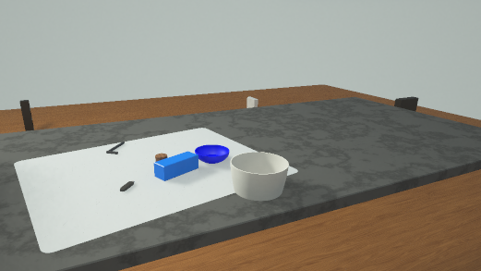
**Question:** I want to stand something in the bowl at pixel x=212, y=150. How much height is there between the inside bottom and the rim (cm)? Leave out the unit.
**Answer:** 2

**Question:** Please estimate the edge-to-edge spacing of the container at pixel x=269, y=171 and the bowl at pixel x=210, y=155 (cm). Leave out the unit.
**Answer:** 8

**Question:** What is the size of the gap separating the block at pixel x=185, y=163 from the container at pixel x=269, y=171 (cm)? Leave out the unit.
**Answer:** 11

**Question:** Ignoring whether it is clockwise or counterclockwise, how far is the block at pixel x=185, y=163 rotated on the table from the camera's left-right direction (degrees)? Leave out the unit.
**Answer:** 50

